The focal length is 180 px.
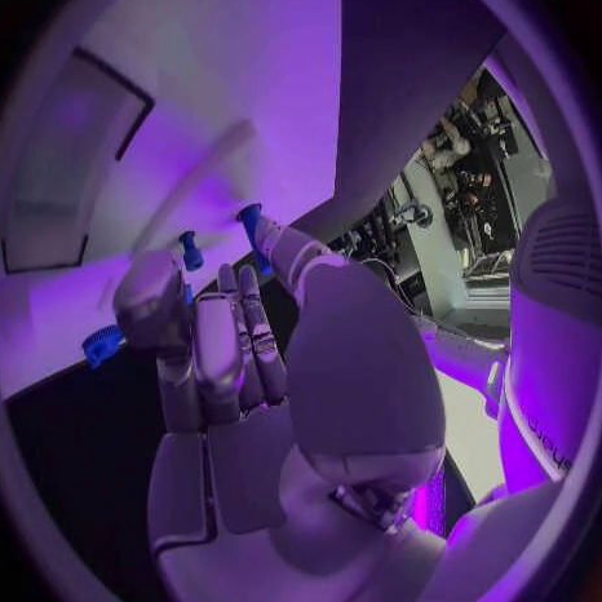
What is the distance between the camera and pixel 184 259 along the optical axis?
0.101 m

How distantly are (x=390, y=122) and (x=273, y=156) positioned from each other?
11.1 cm

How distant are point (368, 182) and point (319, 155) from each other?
0.521ft

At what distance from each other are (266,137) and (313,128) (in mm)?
31

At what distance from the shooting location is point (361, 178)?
20.7 centimetres

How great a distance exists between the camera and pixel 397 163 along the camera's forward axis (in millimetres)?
209

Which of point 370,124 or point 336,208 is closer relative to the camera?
point 370,124

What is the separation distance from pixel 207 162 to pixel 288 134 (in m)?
0.047

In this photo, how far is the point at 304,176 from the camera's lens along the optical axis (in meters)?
0.134

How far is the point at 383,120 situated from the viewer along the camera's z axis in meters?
0.105

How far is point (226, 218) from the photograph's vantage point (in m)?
0.119

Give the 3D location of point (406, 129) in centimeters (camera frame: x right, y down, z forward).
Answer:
(11.1, -14.3, 13.0)

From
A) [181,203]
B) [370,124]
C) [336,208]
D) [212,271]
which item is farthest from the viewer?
[336,208]

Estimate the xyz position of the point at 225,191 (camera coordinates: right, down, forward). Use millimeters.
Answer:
(-46, -54, 93)

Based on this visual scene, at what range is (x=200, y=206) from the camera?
8.9 cm

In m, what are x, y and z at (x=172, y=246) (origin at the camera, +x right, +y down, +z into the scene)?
(-0.090, -0.031, 0.101)

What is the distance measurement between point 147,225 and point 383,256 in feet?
2.000

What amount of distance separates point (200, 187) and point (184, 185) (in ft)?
0.033

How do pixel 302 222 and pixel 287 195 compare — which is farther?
pixel 302 222

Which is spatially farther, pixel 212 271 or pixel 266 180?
pixel 212 271

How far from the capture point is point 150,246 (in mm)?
86

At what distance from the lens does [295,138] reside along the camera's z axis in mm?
89

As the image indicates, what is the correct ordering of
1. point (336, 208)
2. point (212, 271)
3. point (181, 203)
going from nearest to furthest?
point (181, 203) → point (212, 271) → point (336, 208)
